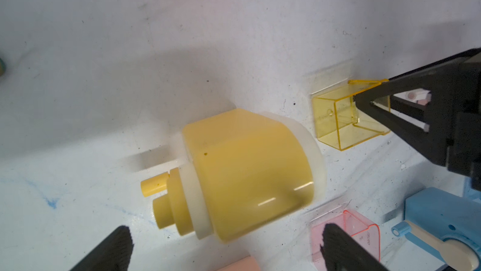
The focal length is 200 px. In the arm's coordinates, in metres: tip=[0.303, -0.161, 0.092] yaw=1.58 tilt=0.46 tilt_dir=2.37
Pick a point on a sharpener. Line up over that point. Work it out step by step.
Sharpener: at (248, 177)
Where the gripper would land: (215, 232)
Gap right in the picture ≈ 0.012 m
Gap up in the picture ≈ 0.026 m
Picture right, in the arm's axes = (cos(yaw), sin(yaw)) = (cos(1.58), sin(1.58)) = (-0.009, 1.000)
Picture up, in the arm's axes = (-sin(yaw), cos(yaw)) = (-1.000, -0.009)
Move = gap right × picture right + gap up × picture up = 0.012 × (-0.009, 1.000) + 0.026 × (-1.000, -0.009) = (-0.026, 0.012) m
Target = tip + move = (0.303, -0.161) + (-0.026, 0.012) = (0.277, -0.149) m
Length of the move = √((-0.026)² + 0.012²) = 0.029 m
Lined up before moving (within 0.02 m)? 0.029 ≥ 0.02, so no
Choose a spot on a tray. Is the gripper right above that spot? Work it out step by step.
Tray: at (340, 120)
Where the gripper would land: (215, 232)
Gap right in the picture ≈ 0.152 m
Gap up in the picture ≈ 0.031 m
Picture right, in the arm's axes = (cos(yaw), sin(yaw)) = (cos(1.58), sin(1.58)) = (-0.009, 1.000)
Picture up, in the arm's axes = (-sin(yaw), cos(yaw)) = (-1.000, -0.009)
Move = gap right × picture right + gap up × picture up = 0.152 × (-0.009, 1.000) + 0.031 × (-1.000, -0.009) = (-0.032, 0.152) m
Target = tip + move = (0.303, -0.161) + (-0.032, 0.152) = (0.271, -0.009) m
Length of the move = √((-0.032)² + 0.152²) = 0.155 m
Lined up (within 0.02 m)? 0.155 ≥ 0.02, so no
